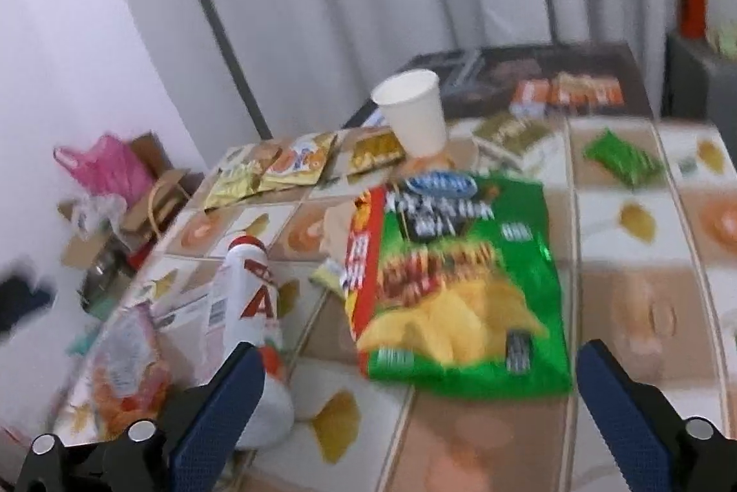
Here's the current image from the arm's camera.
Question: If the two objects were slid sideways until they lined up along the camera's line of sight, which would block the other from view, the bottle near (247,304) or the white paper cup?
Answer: the bottle

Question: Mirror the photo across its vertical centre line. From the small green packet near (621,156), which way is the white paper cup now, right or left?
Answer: right

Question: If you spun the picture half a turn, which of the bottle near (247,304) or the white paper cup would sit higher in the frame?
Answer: the bottle

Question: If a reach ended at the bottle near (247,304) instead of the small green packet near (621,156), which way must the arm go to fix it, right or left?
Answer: right

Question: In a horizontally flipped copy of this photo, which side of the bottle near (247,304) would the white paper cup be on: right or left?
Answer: left

